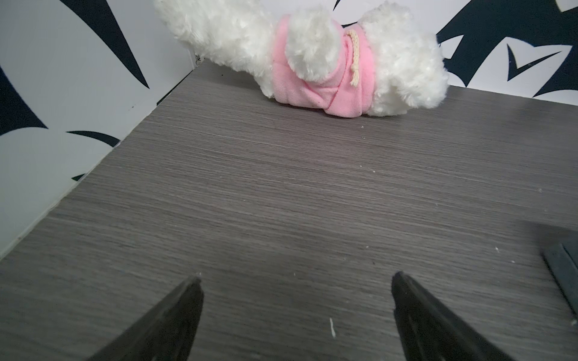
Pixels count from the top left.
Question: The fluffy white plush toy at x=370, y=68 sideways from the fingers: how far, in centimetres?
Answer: Estimate: 8.7 centimetres right.

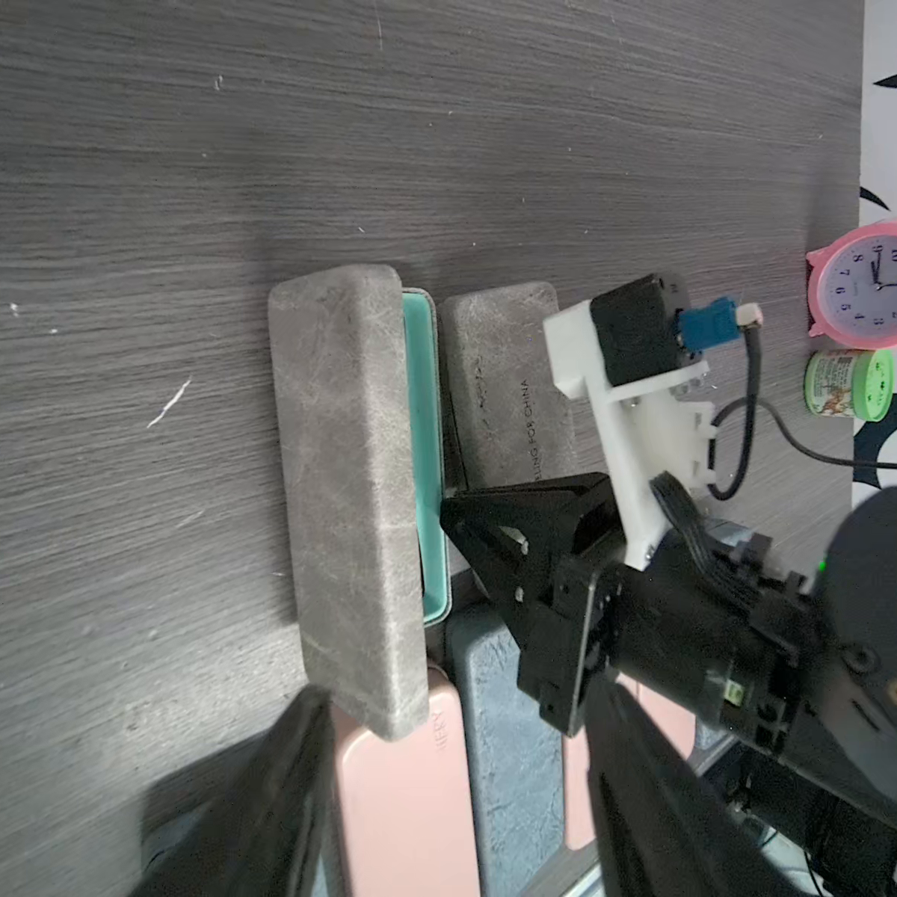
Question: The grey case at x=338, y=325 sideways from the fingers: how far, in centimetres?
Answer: Estimate: 3.7 centimetres left.

